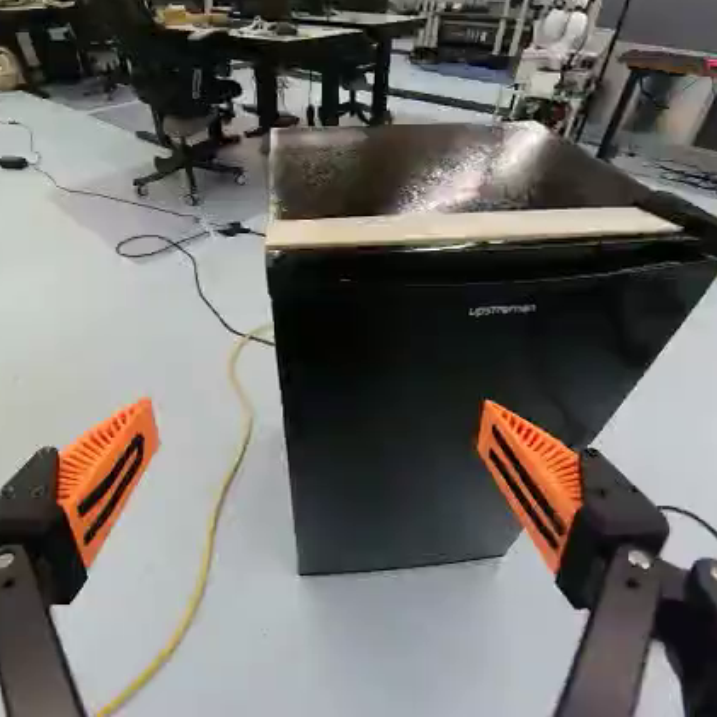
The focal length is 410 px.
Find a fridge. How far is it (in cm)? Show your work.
Location: (438, 412)
Endpoints: (276, 353), (671, 337)
Apparent span = √((671 − 276)² + (353 − 337)²) = 395 px
Physical span ≈ 45.8 cm
Distance = focal length × physical span / apparent span = 410 × 45.8 / 395 = 47.5 cm
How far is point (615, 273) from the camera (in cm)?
40.2
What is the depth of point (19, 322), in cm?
151.9
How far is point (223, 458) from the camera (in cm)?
109.7
